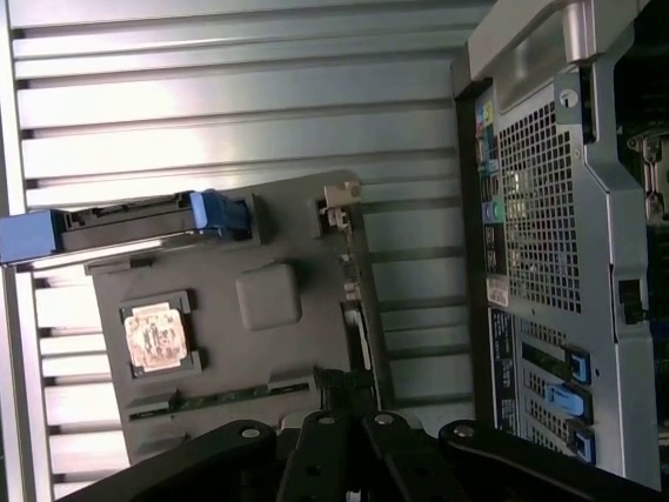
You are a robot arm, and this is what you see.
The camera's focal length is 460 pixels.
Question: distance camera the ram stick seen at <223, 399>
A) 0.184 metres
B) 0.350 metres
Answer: B

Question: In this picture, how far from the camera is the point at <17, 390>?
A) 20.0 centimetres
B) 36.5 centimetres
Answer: B

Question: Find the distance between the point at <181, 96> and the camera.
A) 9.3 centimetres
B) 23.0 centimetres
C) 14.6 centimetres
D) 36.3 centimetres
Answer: D

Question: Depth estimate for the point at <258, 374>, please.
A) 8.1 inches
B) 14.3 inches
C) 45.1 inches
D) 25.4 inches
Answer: B

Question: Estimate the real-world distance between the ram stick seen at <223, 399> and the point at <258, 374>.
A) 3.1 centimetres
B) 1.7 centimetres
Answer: A

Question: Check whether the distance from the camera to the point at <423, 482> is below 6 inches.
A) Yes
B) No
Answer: A

